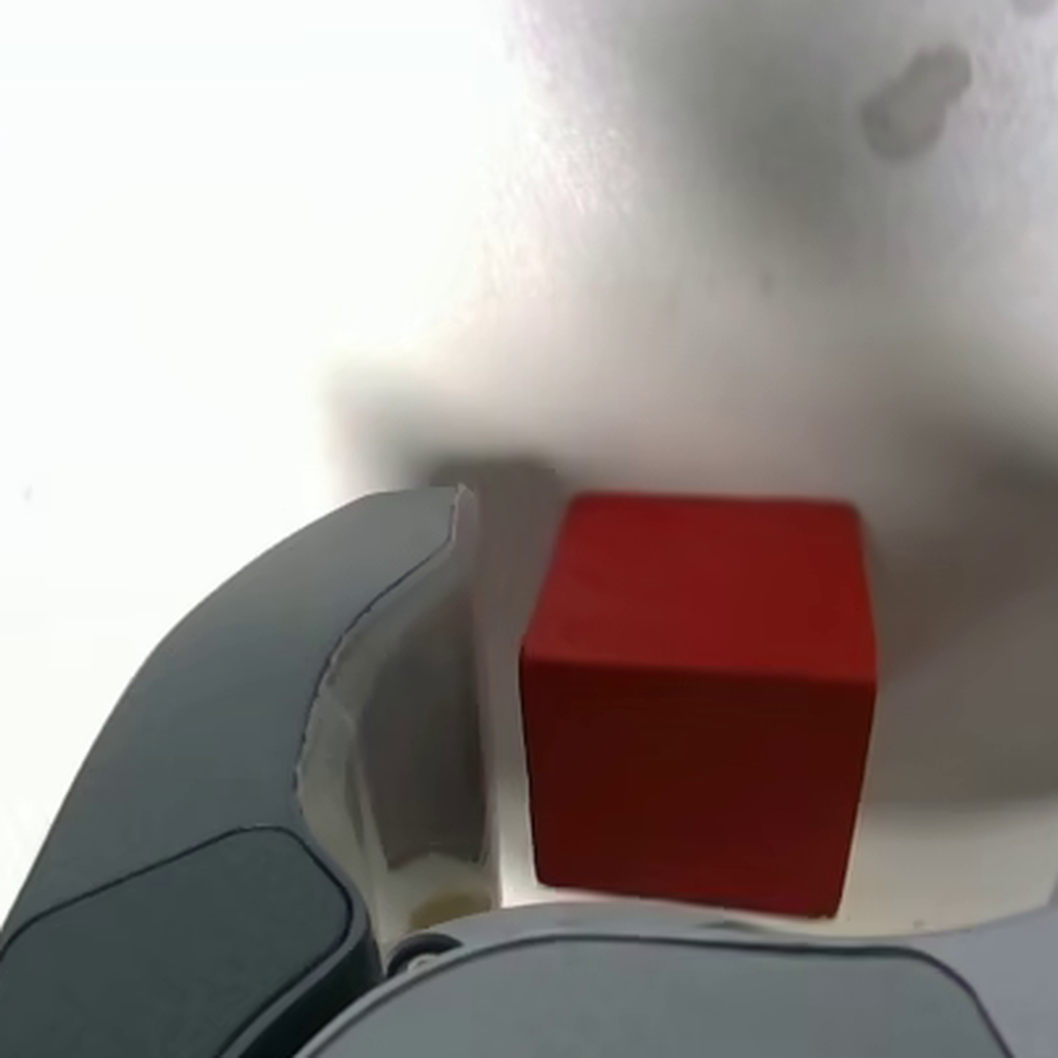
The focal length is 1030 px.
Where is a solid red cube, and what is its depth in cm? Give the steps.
Pixel: (696, 669)
Edges: (523, 699), (873, 710)
Span in the image = √((873 - 523)² + (710 - 699)²) = 350 px
True span ≈ 3.9 cm
Distance from the camera = focal length × true span / span in the image = 1030 × 3.9 / 350 = 11.5 cm
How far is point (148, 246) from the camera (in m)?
0.144
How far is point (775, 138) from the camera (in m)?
0.119
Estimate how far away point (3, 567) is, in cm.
18.6
